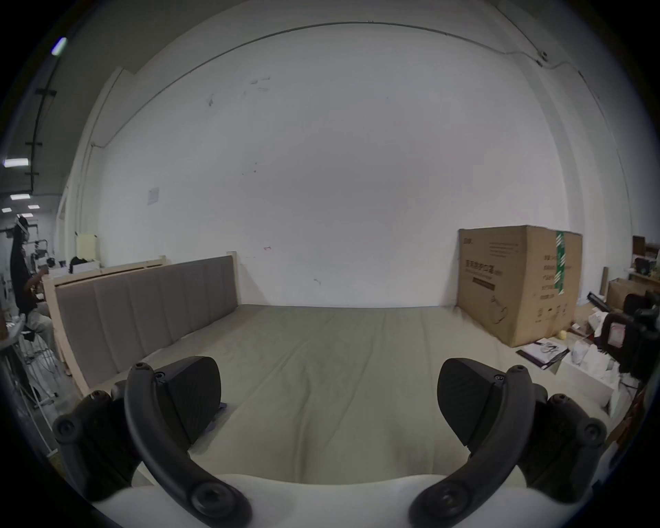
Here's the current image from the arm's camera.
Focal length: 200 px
> Camera-to-point (352, 259) range?
46.9 inches from the camera.
> distance camera point (305, 313)
Close to 44.0 inches.
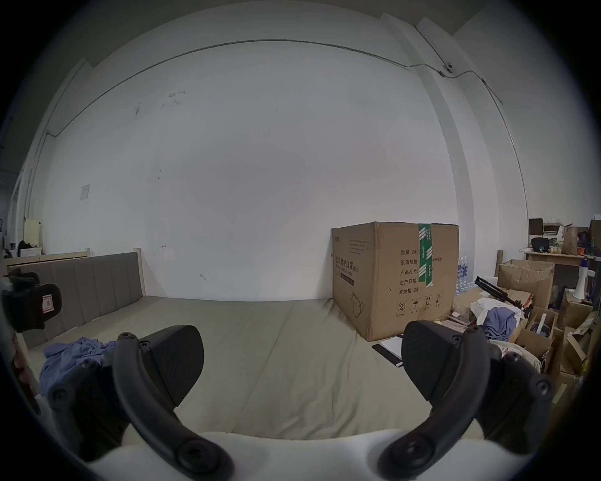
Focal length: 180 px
> Camera-to-point (304, 116) range?
47.2 inches from the camera.
> distance camera point (358, 175)
Close to 49.4 inches.
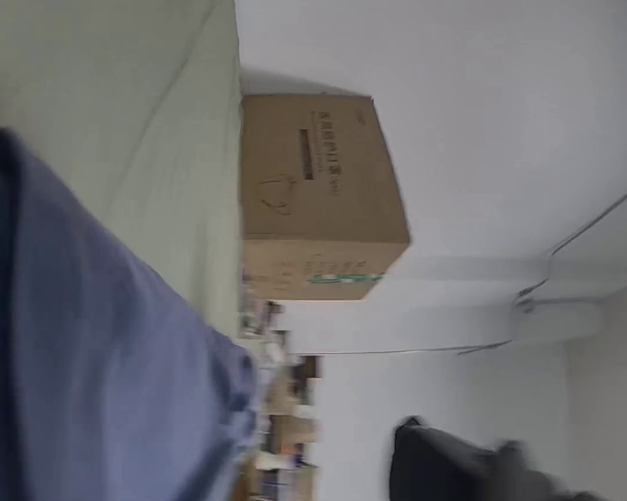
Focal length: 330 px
> Camera-to-point (468, 343) range?
132.9 inches from the camera.
> distance camera point (344, 432)
Close to 114.1 inches.
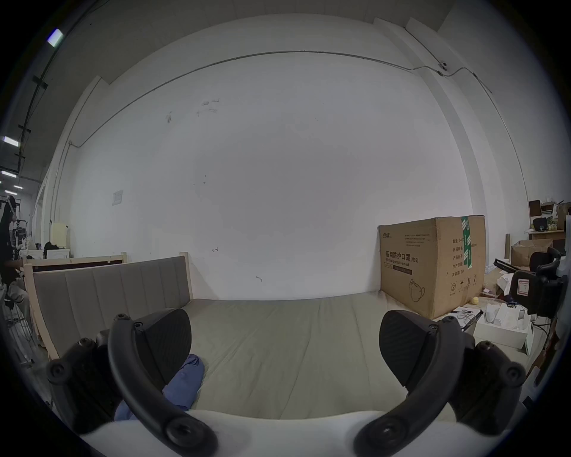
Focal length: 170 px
> Camera-to-point (142, 277) range?
27.3 inches from the camera.
> distance camera point (384, 273)
Close to 42.9 inches.
